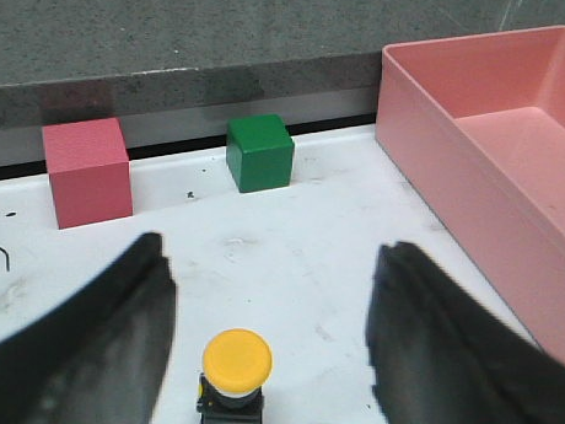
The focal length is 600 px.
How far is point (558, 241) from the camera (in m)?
0.396
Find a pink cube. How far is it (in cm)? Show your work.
Pixel: (87, 159)
Edge pixels: (80, 121), (98, 222)
Size in pixels = sqrt((98 - 80)**2 + (222 - 121)**2) = 103 px
Physical size ~ 8.4 cm
Depth = focal length * physical size / size in pixels = 600 * 8.4 / 103 = 48.9 cm
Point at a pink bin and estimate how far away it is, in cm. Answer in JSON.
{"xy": [532, 138], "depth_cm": 65.4}
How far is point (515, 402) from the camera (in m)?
0.069
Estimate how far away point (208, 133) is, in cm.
57.7
